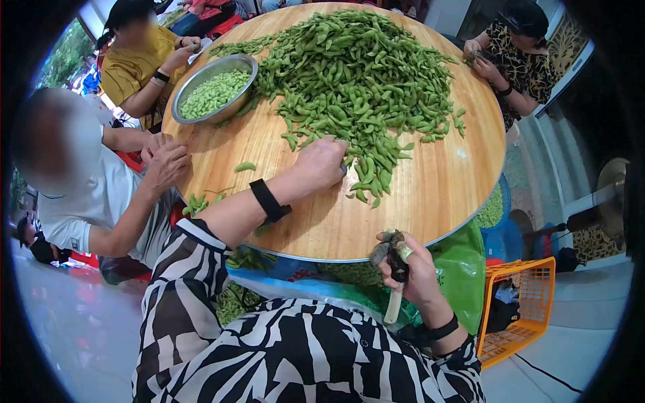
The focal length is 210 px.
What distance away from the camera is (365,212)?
1.240ft

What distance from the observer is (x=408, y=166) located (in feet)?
1.310

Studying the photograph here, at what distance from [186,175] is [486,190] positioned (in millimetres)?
718

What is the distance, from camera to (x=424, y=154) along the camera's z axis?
0.405 m

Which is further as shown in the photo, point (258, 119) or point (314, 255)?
point (258, 119)

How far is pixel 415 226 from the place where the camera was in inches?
14.53

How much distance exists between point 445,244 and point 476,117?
382 mm

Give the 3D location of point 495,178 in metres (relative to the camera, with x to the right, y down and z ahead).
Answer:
(0.432, -0.081, 0.385)

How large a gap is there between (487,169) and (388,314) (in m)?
0.416

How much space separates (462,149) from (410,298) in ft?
1.220

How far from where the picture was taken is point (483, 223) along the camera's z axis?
732 mm

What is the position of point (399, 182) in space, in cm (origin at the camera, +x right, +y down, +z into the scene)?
(14.9, -5.5, 39.0)

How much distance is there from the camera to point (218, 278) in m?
0.248

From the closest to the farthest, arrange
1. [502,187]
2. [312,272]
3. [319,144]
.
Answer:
[319,144]
[312,272]
[502,187]

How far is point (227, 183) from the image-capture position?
1.304 ft

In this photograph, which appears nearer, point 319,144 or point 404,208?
point 319,144

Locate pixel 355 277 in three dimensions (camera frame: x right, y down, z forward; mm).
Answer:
(79, 173, 507)

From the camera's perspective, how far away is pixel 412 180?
393 mm

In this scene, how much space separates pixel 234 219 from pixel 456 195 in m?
0.427

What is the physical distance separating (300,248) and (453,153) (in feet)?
1.321

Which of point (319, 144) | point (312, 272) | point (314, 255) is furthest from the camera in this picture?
point (312, 272)

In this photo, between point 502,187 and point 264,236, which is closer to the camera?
point 264,236

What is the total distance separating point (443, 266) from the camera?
0.481 m
